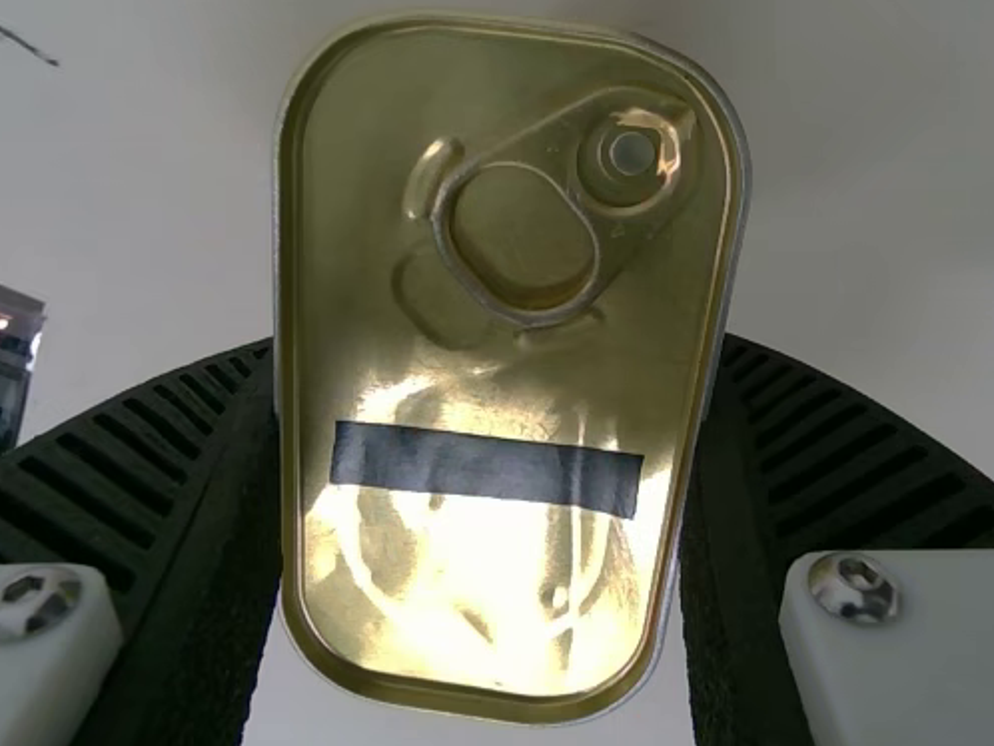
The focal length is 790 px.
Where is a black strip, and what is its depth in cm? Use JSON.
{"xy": [374, 453], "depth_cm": 9.7}
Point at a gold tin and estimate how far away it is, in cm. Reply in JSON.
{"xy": [511, 194], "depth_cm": 9.0}
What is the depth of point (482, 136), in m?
0.09
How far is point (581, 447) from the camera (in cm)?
9.6
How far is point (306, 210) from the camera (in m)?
0.09
